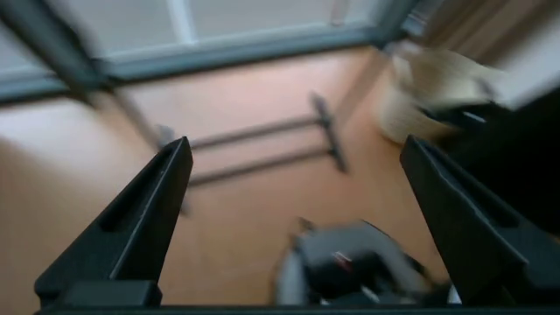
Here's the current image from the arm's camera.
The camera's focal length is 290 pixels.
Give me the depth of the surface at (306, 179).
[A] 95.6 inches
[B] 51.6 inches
B
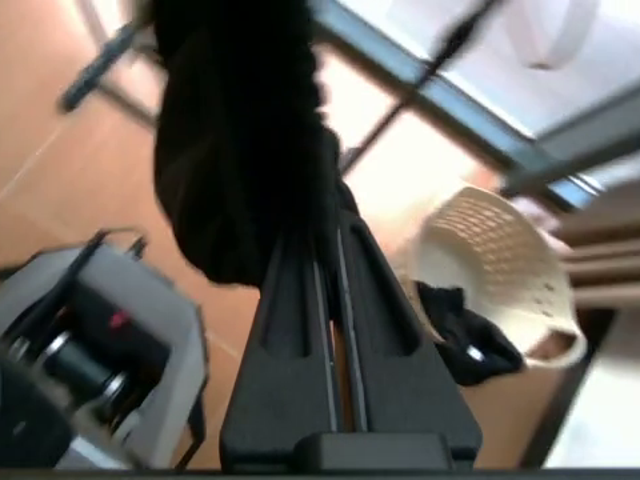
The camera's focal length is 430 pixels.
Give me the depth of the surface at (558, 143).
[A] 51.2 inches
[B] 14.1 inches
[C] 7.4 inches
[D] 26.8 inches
A
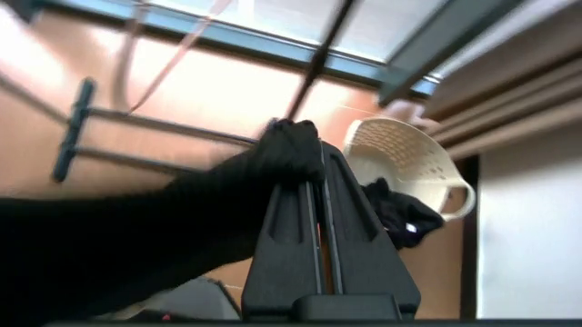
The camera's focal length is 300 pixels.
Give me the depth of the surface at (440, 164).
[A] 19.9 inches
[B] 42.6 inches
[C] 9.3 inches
B
